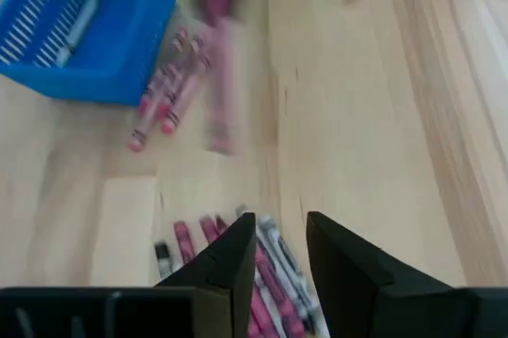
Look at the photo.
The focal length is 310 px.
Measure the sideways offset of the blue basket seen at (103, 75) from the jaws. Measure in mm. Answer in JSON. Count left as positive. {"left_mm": 112}
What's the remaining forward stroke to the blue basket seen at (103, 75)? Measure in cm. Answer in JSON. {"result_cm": 11}
